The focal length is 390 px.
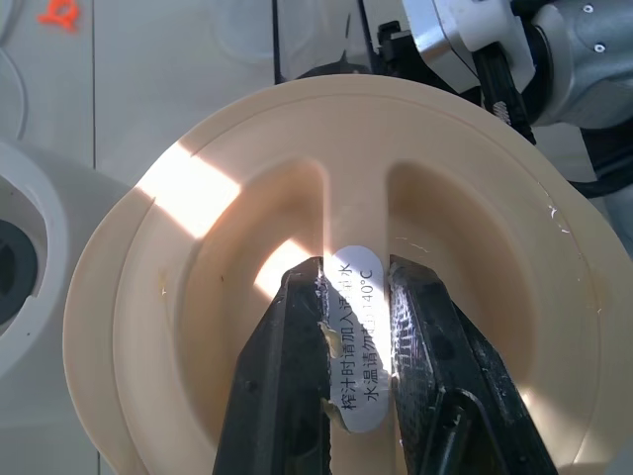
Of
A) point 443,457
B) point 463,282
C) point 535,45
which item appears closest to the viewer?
point 443,457

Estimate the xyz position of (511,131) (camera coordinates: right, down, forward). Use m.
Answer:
(0.054, -0.030, 0.105)

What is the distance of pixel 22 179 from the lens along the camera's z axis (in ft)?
0.41

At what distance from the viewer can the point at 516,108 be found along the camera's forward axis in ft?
0.43

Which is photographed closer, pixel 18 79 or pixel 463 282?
pixel 463 282

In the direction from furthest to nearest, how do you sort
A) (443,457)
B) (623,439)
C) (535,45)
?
(535,45) → (623,439) → (443,457)

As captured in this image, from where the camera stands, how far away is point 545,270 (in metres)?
0.10

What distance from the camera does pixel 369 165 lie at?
0.10 metres

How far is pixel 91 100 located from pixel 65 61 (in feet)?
0.14

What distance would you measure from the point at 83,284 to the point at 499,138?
0.12 metres

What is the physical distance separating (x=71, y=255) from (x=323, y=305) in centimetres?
9.0

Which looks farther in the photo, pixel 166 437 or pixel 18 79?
pixel 18 79

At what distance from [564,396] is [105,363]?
107 millimetres

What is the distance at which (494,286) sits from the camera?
0.344 feet

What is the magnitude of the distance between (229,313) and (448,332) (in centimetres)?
6.8

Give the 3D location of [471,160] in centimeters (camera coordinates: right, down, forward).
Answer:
(4.2, -2.1, 10.4)

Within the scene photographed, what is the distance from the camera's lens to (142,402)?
90 mm

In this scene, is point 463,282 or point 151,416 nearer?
point 151,416

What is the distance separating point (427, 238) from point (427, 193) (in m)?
0.02

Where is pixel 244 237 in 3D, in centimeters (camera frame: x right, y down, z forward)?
(-2.0, -0.1, 11.4)

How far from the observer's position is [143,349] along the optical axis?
92 mm

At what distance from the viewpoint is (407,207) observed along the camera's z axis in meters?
0.12

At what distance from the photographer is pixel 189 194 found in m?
0.10
